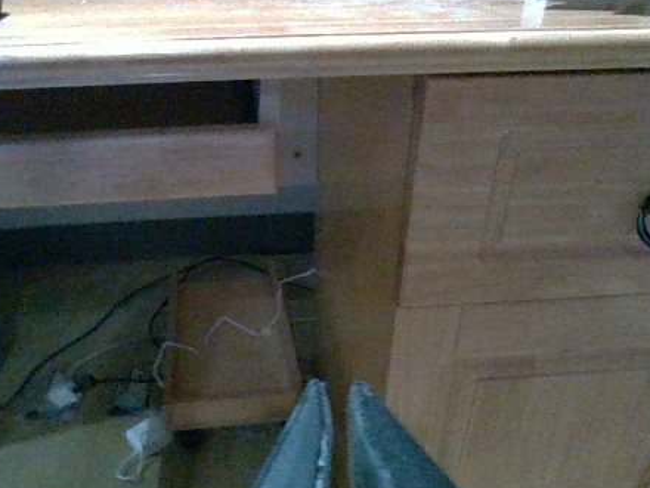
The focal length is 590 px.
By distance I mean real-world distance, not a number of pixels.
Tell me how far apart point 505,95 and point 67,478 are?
91.2 cm

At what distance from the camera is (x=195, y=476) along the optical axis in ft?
3.143

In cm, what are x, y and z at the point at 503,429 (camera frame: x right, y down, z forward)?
(18.3, 19.2, 61.0)

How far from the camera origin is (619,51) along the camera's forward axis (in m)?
0.404

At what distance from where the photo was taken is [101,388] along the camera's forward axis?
1.142 meters

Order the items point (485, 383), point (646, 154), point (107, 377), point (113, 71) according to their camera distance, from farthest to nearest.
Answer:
point (107, 377)
point (485, 383)
point (646, 154)
point (113, 71)

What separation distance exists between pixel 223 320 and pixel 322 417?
1183 millimetres

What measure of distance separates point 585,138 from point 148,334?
1.076 m

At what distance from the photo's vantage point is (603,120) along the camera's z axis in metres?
0.442

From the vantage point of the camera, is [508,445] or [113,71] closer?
[113,71]

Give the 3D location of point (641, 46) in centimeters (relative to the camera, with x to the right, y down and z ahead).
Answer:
(20.7, -12.9, 40.5)

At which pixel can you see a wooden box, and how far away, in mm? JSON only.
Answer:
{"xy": [232, 355], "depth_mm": 1138}

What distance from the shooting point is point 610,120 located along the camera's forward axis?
1.455 feet

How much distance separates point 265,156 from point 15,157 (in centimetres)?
16.2

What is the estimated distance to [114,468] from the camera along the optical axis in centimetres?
96.5

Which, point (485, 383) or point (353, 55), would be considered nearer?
point (353, 55)

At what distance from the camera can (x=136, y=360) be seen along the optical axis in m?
1.224

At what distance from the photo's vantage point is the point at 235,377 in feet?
3.542
